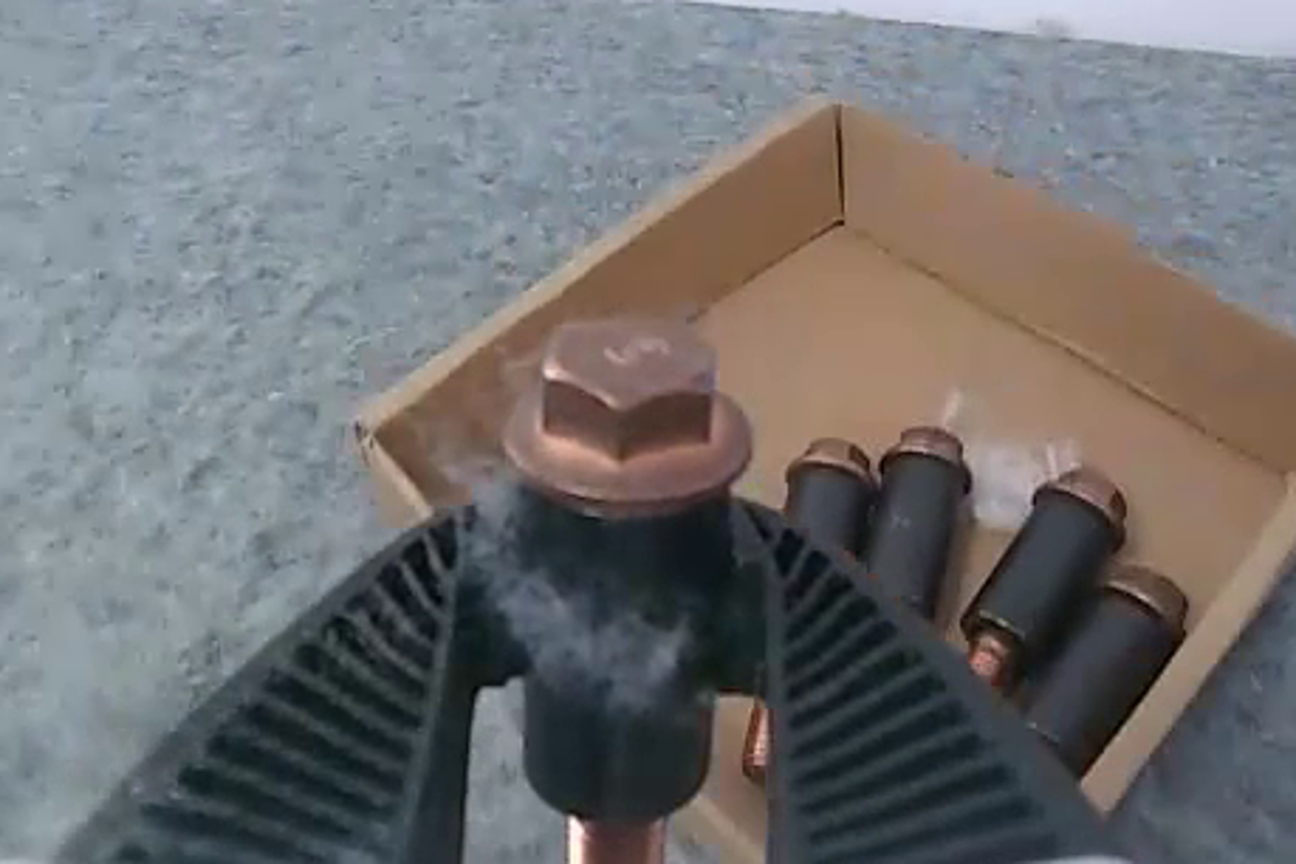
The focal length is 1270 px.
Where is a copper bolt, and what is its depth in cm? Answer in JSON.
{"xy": [628, 427], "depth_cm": 10.4}
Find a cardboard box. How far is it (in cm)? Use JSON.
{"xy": [865, 272], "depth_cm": 33.7}
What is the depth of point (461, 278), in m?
0.355
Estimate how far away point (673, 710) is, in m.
0.109
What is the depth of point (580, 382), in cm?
10.5
